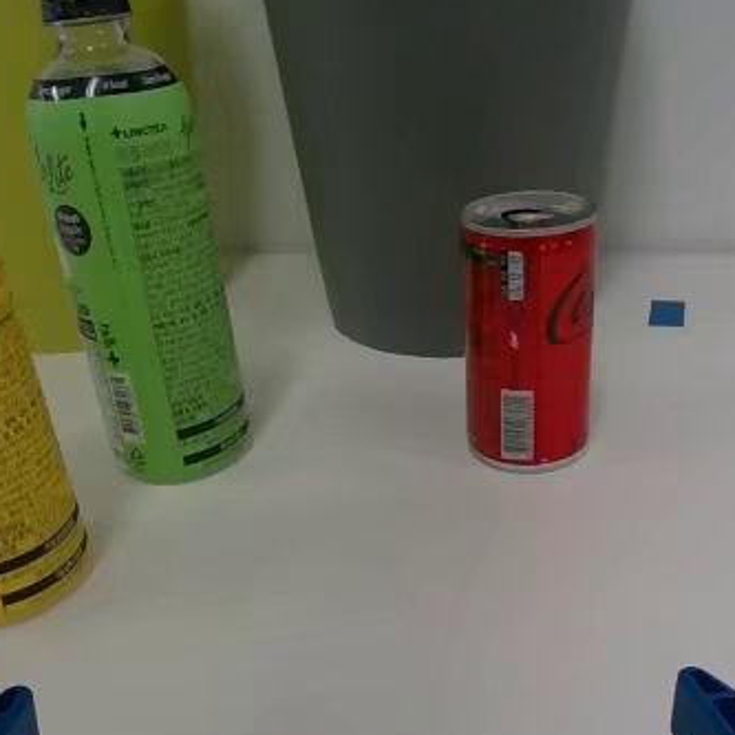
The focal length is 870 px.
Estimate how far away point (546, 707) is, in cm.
25.6
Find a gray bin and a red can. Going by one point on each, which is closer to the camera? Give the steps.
Gray bin: pixel (449, 76), depth ~ 38.6 cm
Red can: pixel (528, 332), depth ~ 32.8 cm
Compare the depths: 32.8 < 38.6
Answer: red can
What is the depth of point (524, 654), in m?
0.275
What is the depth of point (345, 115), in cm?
41.3
